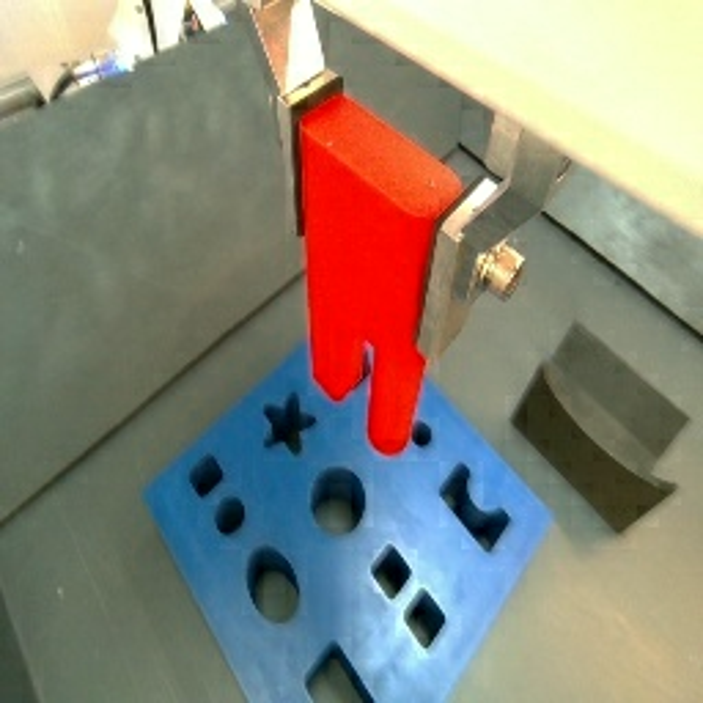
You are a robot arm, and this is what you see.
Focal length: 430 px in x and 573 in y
<question>How far is the blue board at (336, 564) from me, looking through this camera?
1: 144mm 2: 314mm</question>
<answer>2: 314mm</answer>
<question>Has point (621, 237) got more than 300mm of space between it and the camera?
1: No 2: Yes</question>
<answer>2: Yes</answer>
<question>What distance is point (470, 64) from the camera at?
1: 47mm 2: 29mm 3: 76mm</question>
<answer>3: 76mm</answer>
